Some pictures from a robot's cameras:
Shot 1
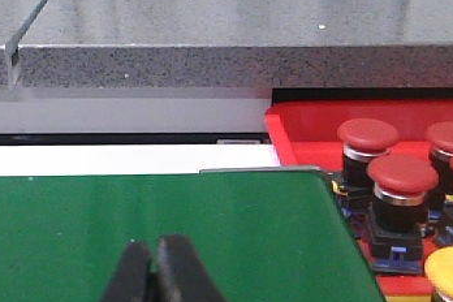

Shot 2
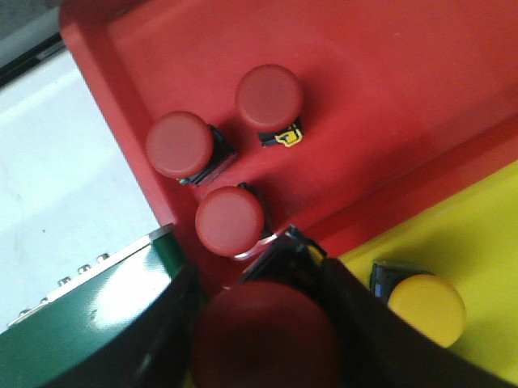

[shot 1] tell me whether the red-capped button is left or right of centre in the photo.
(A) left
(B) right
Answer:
B
